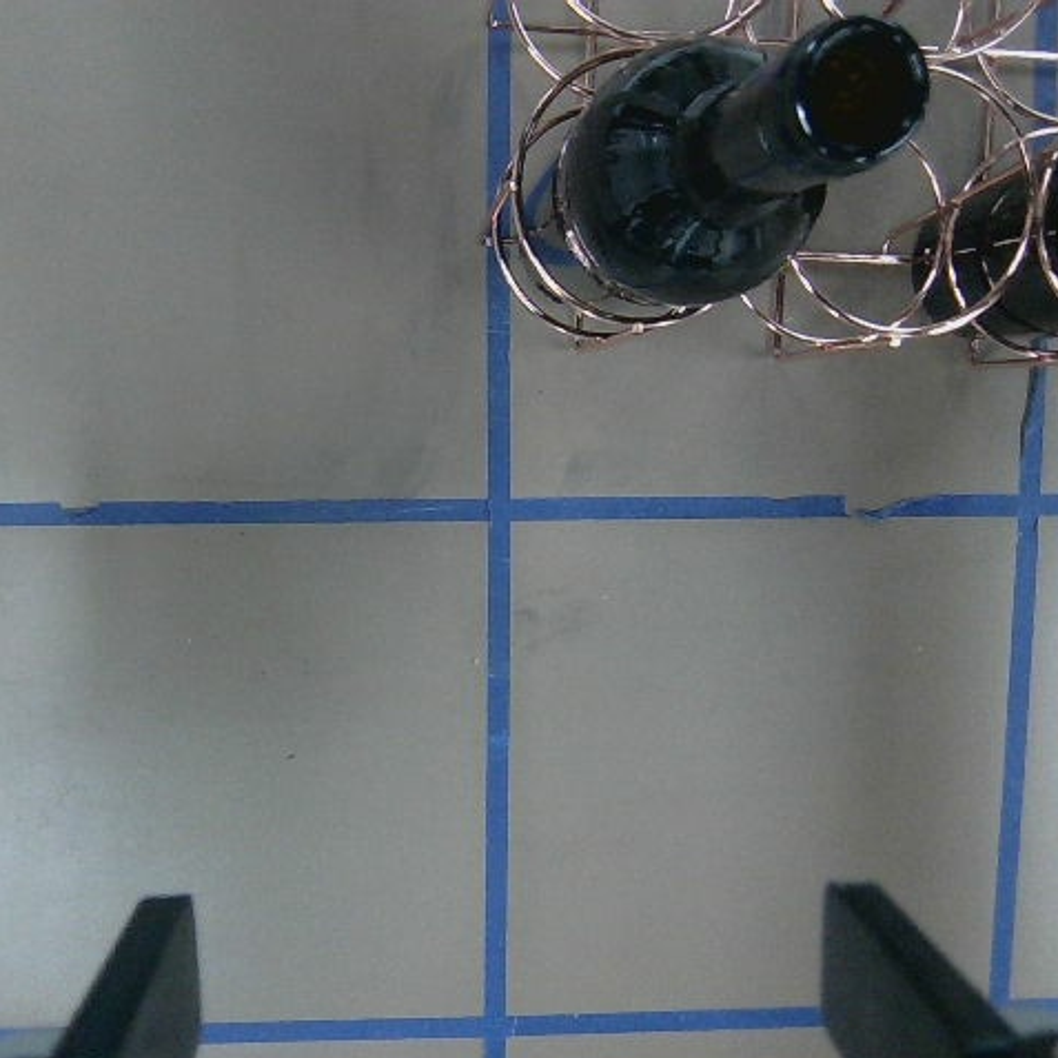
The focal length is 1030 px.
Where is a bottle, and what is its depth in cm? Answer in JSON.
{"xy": [695, 167], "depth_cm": 24.2}
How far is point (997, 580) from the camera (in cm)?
46.1
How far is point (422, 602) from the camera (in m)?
0.452
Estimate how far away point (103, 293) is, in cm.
43.3
